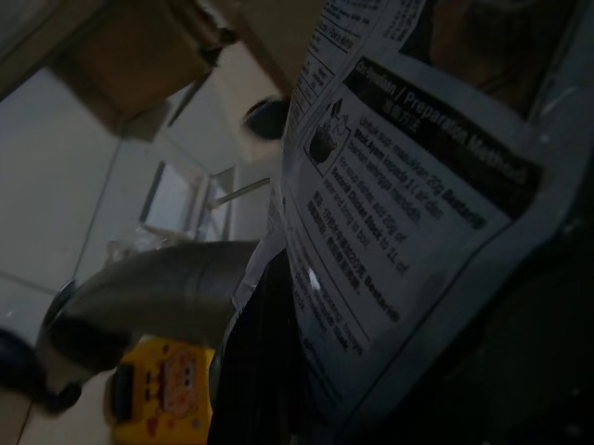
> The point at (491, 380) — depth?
6.3 cm
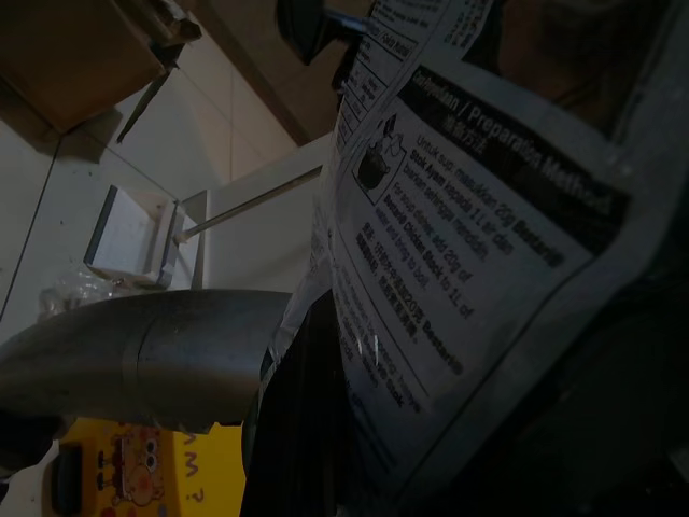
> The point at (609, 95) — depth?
6.3 cm
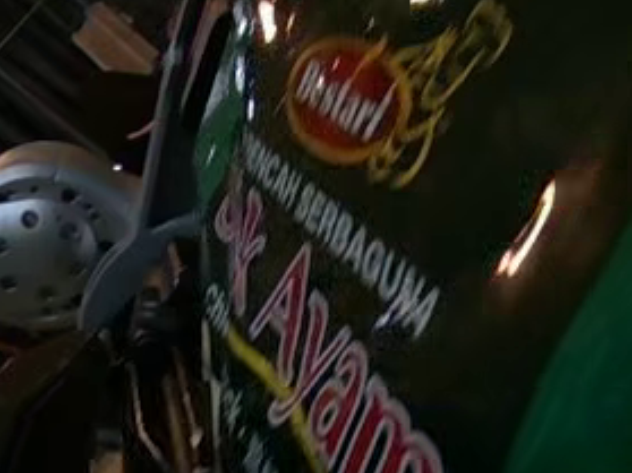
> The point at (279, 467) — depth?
8.9 cm
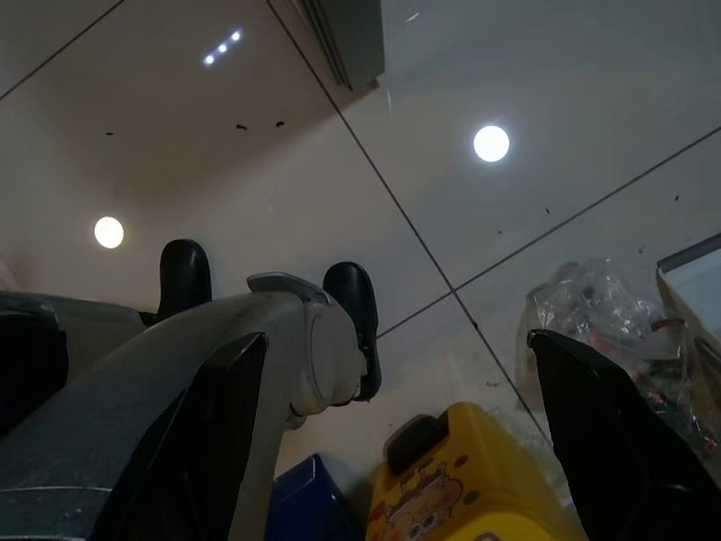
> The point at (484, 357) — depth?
62.1 cm
